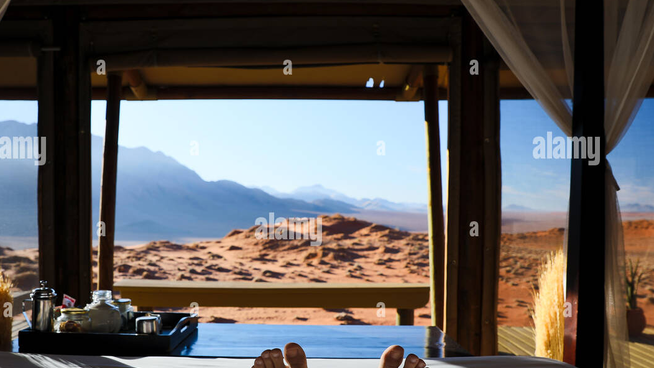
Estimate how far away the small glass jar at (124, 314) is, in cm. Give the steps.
Edge pixels: (119, 298), (129, 329)
Physical size ≈ 13.8 cm
Size in the image = √((129 − 119)² + (329 − 298)²) = 33 px
Focal length ≈ 570 px
Depth = focal length × physical size / size in the image = 570 × 13.8 / 33 = 238.4 cm
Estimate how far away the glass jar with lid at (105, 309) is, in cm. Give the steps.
Edge pixels: (103, 290), (103, 333)
Physical size ≈ 17.1 cm
Size in the image = 333 − 290 = 43 px
Depth = focal length × physical size / size in the image = 570 × 17.1 / 43 = 226.7 cm
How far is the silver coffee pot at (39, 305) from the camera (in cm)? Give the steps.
Edge pixels: (42, 280), (36, 330)
Physical size ≈ 20.3 cm
Size in the image = √((42 − 36)² + (330 − 280)²) = 50 px
Depth = focal length × physical size / size in the image = 570 × 20.3 / 50 = 231.4 cm
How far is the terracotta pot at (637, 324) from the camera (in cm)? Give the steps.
Edge pixels: (635, 308), (637, 336)
Physical size ≈ 16.7 cm
Size in the image = √((637 − 635)² + (336 − 308)²) = 28 px
Depth = focal length × physical size / size in the image = 570 × 16.7 / 28 = 340.0 cm
